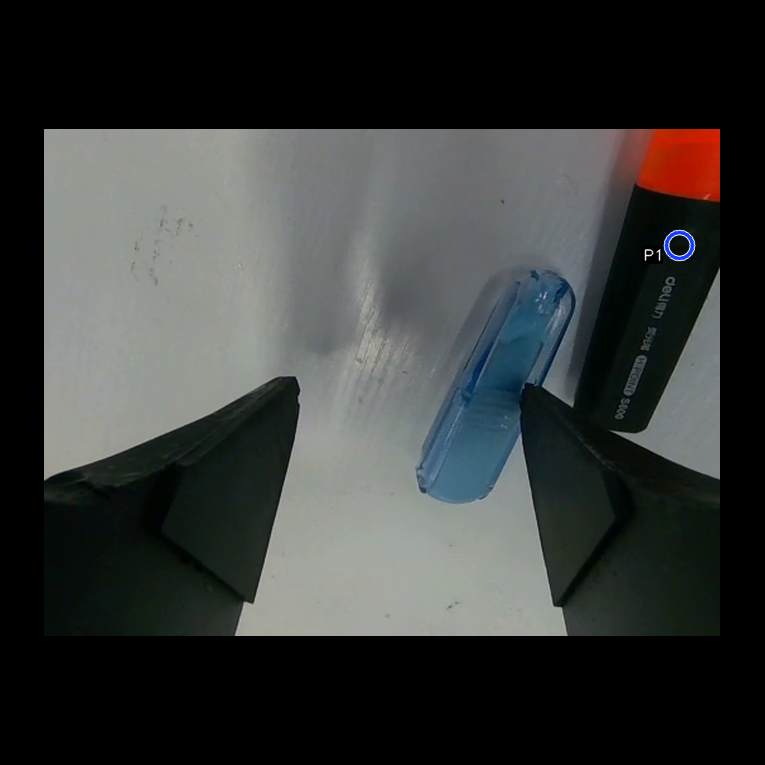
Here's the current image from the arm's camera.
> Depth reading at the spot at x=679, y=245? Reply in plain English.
The distance between the camera and the spot at x=679, y=245 comes out to 12.1 cm.
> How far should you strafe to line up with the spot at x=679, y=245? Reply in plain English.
The left/right displacement of the spot at x=679, y=245 relative to the tool tip is 6.8 cm to the right.
